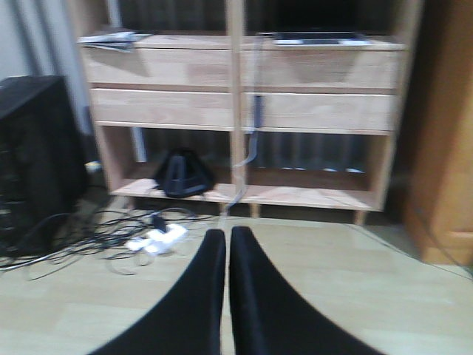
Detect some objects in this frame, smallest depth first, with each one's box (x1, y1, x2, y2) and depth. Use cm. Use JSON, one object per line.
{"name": "brown wooden cabinet", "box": [401, 0, 473, 264], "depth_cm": 127.4}
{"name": "black flat device", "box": [273, 32, 370, 47], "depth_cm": 128.8}
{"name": "black cable", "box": [414, 207, 473, 280], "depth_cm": 135.2}
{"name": "wooden shelf unit", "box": [69, 0, 423, 212], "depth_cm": 137.4}
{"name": "black cable", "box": [11, 213, 71, 251], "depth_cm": 141.5}
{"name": "white power strip", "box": [126, 223, 188, 256], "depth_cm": 150.4}
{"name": "black bag", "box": [154, 148, 215, 198], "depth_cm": 159.9}

